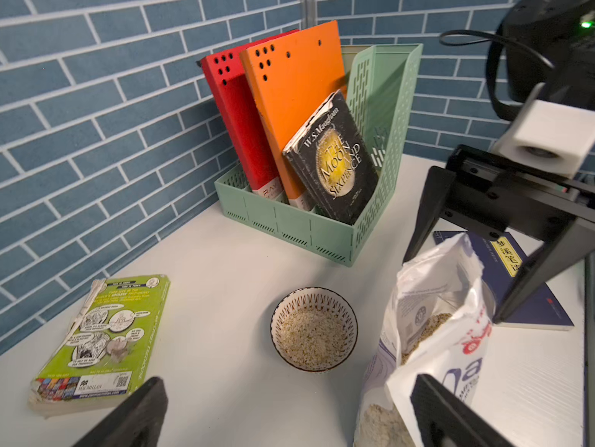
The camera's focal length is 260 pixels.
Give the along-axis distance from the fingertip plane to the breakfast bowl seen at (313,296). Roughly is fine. 24 centimetres forward.
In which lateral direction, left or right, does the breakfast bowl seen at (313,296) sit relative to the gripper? Right, as far as I can tell.
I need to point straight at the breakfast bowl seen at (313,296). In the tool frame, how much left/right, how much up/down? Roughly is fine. It's 4 centimetres right and 16 centimetres down.
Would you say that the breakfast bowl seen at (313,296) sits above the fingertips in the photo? Yes.
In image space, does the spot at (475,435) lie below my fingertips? Yes.
